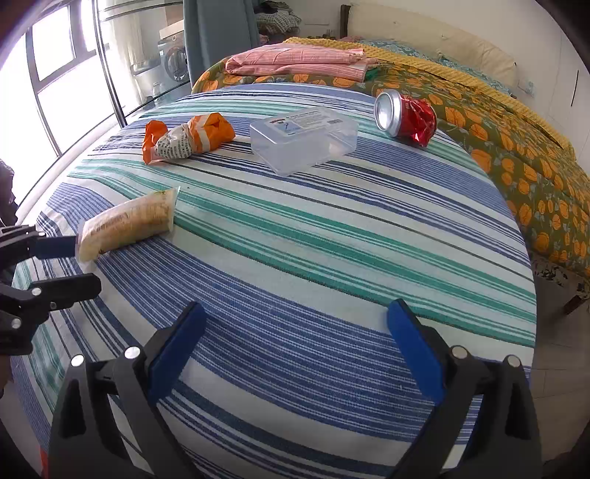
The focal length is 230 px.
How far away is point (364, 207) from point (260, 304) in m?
0.102

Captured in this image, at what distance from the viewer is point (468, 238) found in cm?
14.1

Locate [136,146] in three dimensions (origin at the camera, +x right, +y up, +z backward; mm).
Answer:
(-235, 145, -254)

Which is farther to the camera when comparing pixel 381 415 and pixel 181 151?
pixel 181 151

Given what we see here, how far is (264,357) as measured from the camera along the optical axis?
10.0 centimetres

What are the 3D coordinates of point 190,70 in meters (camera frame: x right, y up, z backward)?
(-0.769, 1.282, -1.180)

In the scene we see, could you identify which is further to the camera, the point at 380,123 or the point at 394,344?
the point at 380,123

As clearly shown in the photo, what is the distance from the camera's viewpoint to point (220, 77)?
0.446 meters

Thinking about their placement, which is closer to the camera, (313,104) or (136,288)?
(136,288)

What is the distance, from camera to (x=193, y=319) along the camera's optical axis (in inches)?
3.77

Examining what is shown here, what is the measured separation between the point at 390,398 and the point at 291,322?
0.213ft

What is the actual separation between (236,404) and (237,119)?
0.307 meters

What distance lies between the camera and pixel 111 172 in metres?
0.218

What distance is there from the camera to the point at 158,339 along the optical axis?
0.073m

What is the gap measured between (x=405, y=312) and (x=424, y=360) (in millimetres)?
28

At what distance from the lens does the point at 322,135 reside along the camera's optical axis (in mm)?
171

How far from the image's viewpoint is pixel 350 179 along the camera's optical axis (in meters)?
0.181

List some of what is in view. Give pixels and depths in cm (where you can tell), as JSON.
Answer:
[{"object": "pumpkin-print quilt", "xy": [516, 155]}, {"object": "striped blanket", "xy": [332, 258], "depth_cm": 13.4}, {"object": "folded pink cloth", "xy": [295, 62], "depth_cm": 39.2}]
